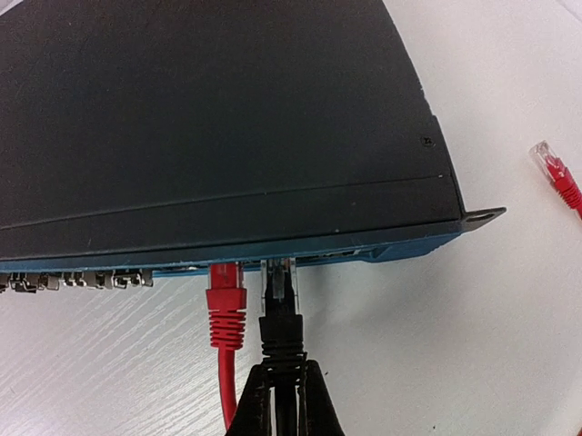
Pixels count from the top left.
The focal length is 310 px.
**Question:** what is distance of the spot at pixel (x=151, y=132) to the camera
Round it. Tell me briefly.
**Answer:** It's 11 centimeters away.

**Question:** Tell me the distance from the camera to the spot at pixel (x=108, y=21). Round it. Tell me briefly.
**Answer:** Roughly 15 centimeters.

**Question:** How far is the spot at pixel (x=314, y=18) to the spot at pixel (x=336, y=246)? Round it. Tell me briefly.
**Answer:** Estimated: 11 centimeters.

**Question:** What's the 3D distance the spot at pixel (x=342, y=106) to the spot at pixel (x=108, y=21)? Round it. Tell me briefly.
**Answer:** About 16 centimeters.

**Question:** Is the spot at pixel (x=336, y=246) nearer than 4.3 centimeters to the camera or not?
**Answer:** No

